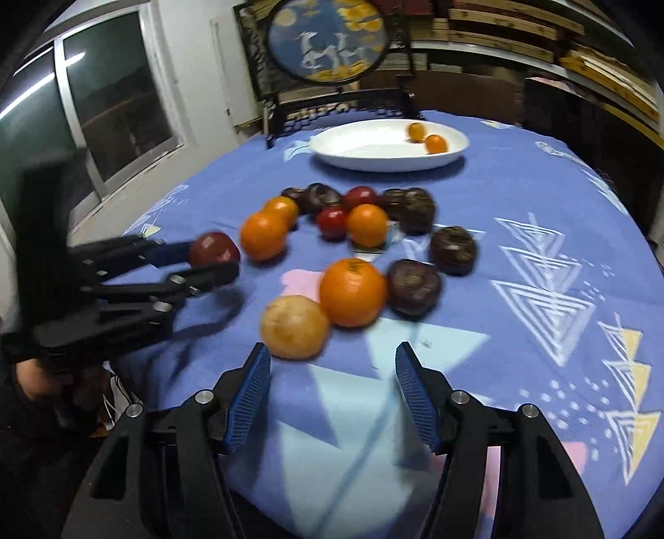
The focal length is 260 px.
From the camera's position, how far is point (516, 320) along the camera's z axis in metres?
0.15

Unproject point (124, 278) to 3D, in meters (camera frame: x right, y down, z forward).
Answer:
(-0.283, -0.005, 0.260)

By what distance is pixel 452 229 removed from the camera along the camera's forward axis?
189 millimetres

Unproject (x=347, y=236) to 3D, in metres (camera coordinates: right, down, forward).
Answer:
(0.013, -0.043, 0.240)

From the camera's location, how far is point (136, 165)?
0.94m

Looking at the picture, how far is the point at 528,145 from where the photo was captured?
15.00 inches

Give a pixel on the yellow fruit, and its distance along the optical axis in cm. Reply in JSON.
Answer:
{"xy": [296, 326], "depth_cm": 14.0}

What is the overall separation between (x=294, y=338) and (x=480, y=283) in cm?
14.4

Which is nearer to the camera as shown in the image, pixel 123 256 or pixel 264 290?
pixel 123 256

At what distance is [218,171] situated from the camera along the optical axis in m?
0.47

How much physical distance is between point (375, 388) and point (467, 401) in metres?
0.07

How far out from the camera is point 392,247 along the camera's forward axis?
0.724 ft

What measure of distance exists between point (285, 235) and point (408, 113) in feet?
1.85

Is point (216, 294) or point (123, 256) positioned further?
point (216, 294)

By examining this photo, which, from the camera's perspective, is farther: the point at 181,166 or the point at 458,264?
the point at 181,166

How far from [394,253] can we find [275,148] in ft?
1.46

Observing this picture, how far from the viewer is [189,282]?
0.443 feet

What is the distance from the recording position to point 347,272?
0.16m
